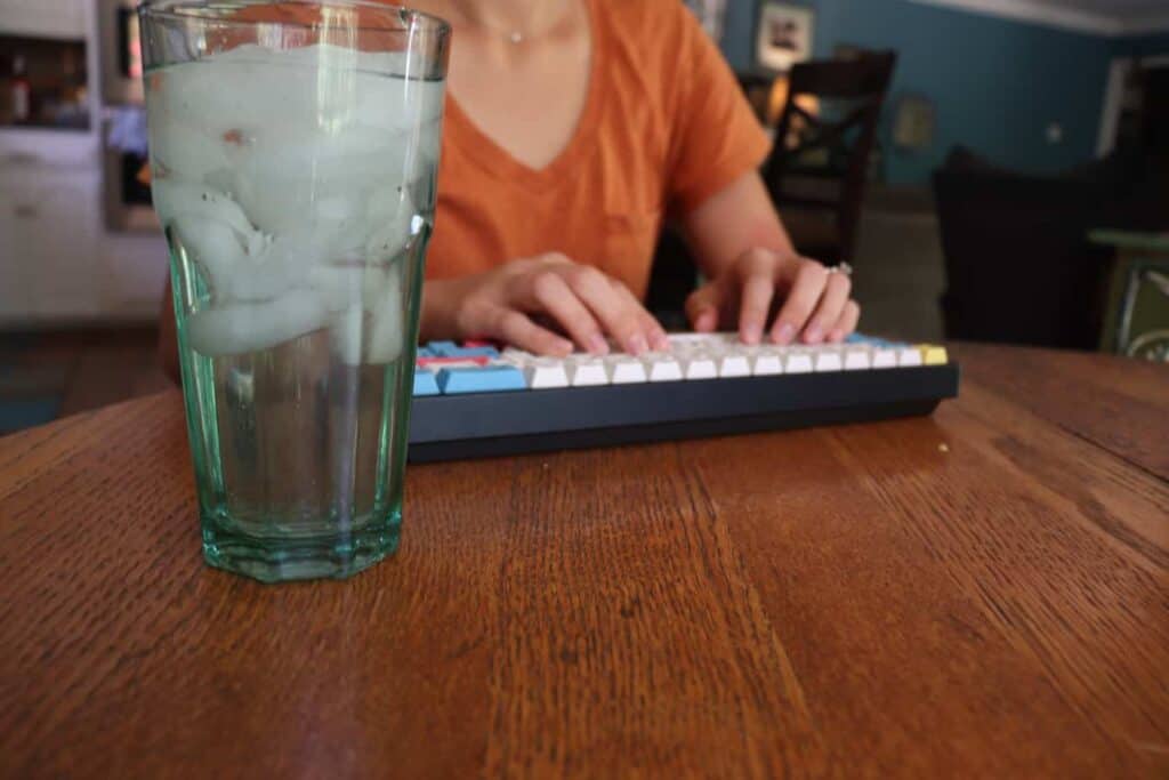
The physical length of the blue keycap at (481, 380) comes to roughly 0.038 m.
